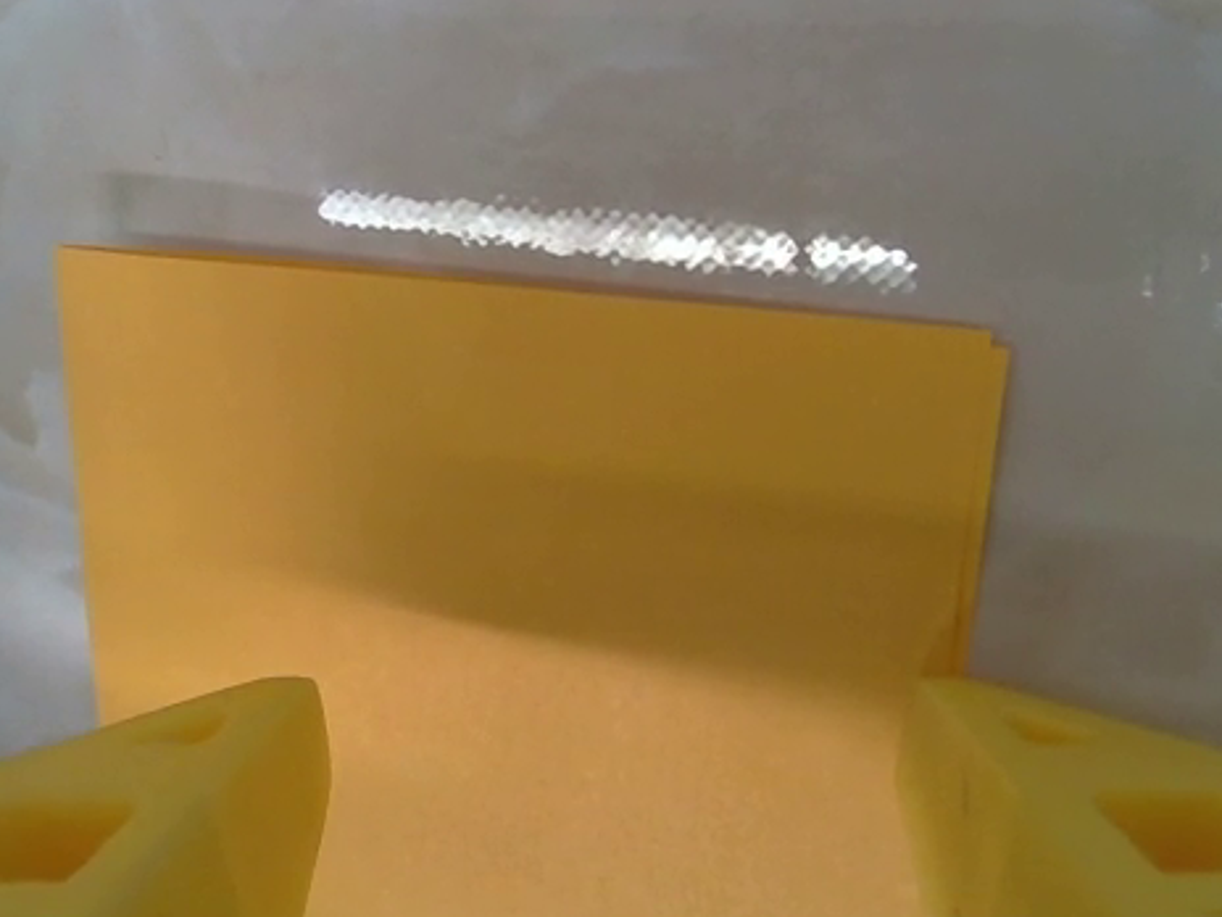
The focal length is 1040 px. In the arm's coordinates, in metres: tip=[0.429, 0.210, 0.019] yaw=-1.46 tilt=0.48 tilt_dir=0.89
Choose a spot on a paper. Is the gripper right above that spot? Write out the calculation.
Paper: pixel (535, 457)
Going straight down, the gripper lands at: (658, 673)
Gap right in the picture ≈ -0.012 m
Gap up in the picture ≈ 0.021 m
Picture right, in the arm's axes = (cos(yaw), sin(yaw)) = (cos(-1.46), sin(-1.46)) = (0.111, -0.994)
Picture up, in the arm's axes = (-sin(yaw), cos(yaw)) = (0.994, 0.111)
Move = gap right × picture right + gap up × picture up = -0.012 × (0.111, -0.994) + 0.021 × (0.994, 0.111) = (0.020, 0.014) m
Goal = tip + move = (0.429, 0.210) + (0.020, 0.014) = (0.449, 0.224) m
Distance to move = √(0.020² + 0.014²) = 0.024 m
Lined up (within 0.02 m)? 0.024 ≥ 0.02, so no
